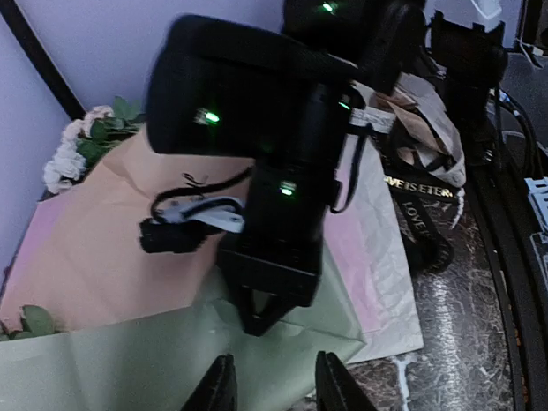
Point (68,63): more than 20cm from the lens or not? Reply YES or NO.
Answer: YES
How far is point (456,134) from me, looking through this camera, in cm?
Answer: approximately 30.7cm
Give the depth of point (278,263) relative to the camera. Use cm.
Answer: approximately 17.8cm
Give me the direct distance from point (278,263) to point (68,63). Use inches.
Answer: approximately 27.7in
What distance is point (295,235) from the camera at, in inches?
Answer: approximately 7.5in
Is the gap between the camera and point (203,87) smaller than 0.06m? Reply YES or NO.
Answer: NO
